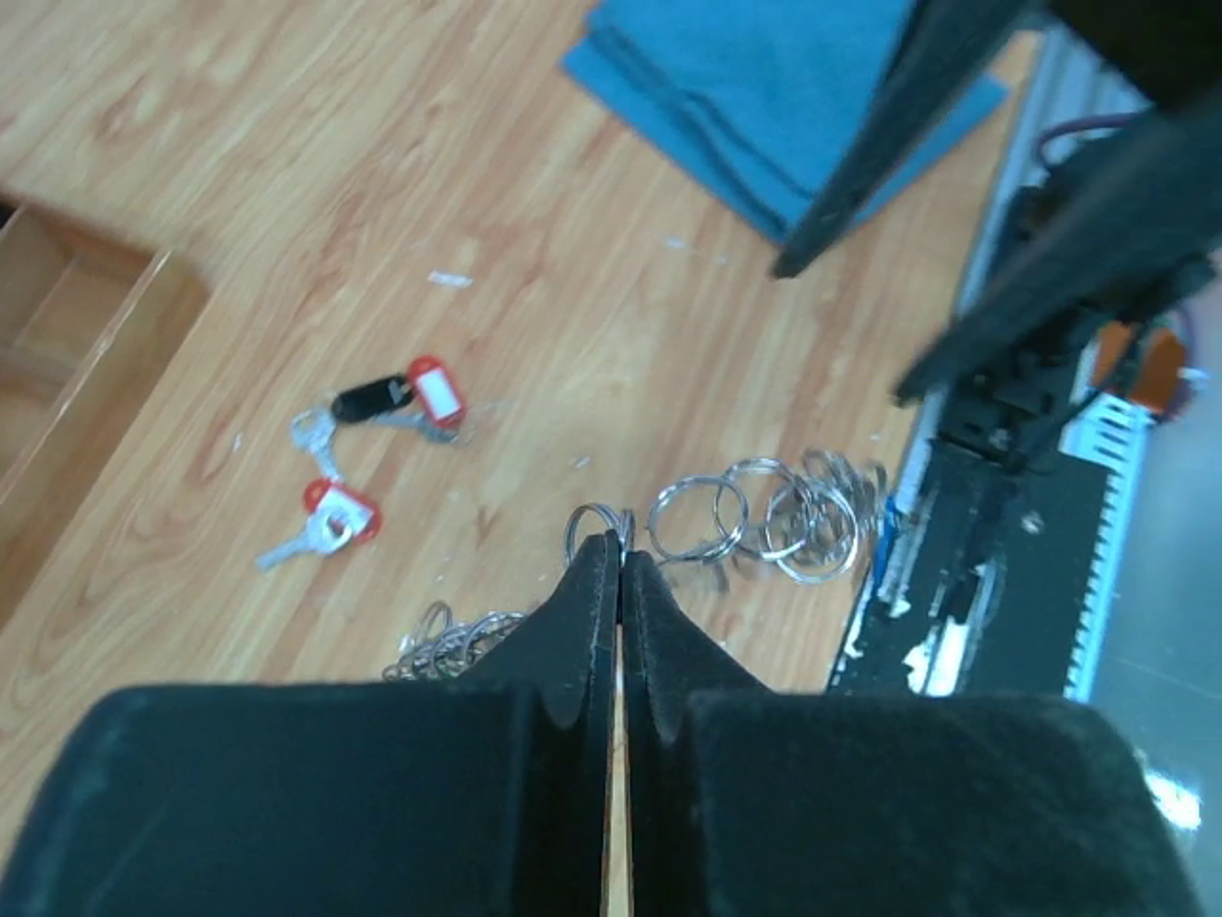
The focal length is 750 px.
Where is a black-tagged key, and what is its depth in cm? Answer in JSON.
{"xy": [379, 396], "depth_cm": 42.9}
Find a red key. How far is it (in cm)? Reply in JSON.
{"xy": [430, 377], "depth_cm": 43.5}
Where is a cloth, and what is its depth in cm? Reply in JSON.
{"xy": [753, 90], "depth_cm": 49.8}
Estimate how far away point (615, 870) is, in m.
0.100
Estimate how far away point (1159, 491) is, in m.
0.435
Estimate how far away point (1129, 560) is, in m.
0.421
